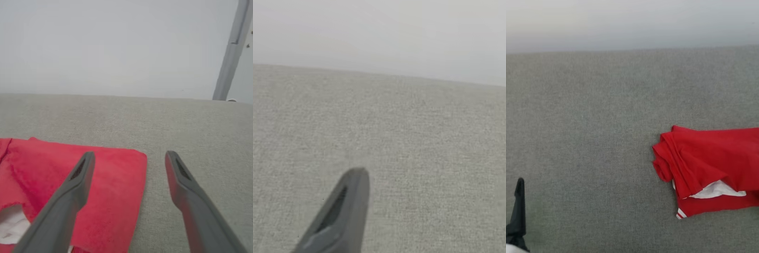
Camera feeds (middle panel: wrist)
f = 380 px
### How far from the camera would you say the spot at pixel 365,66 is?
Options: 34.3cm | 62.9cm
62.9cm

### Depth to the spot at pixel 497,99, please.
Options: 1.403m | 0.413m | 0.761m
0.413m

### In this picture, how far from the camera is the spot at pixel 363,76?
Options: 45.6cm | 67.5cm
45.6cm

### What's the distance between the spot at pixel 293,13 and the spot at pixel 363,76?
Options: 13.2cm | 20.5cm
20.5cm

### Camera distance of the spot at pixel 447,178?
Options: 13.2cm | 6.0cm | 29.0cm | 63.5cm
29.0cm

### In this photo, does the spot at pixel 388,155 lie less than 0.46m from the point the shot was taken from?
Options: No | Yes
Yes

